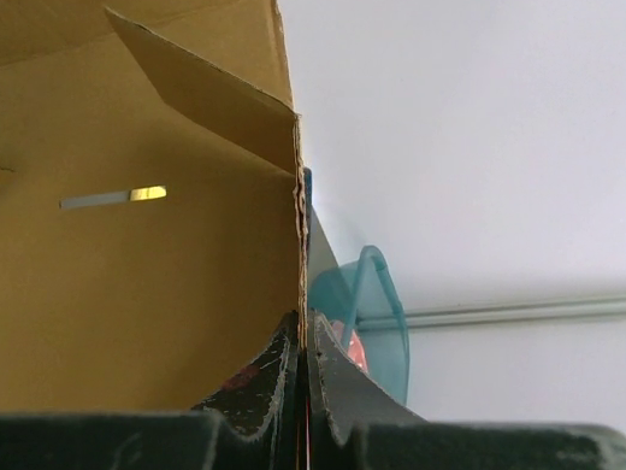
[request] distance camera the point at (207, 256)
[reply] 7.6 in.
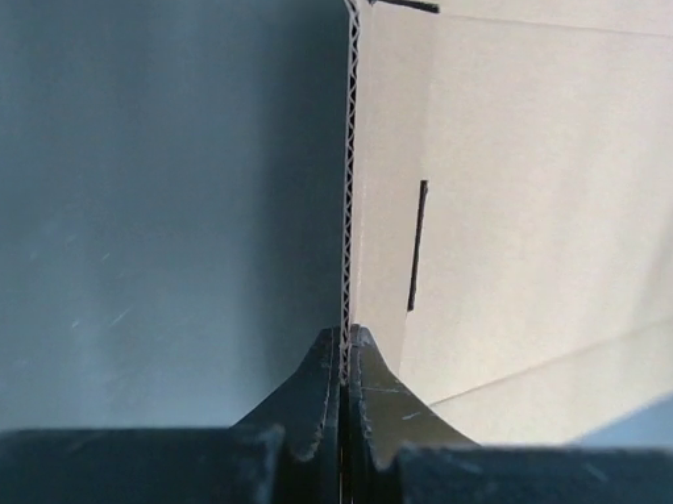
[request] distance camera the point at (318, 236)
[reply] 8.8 in.
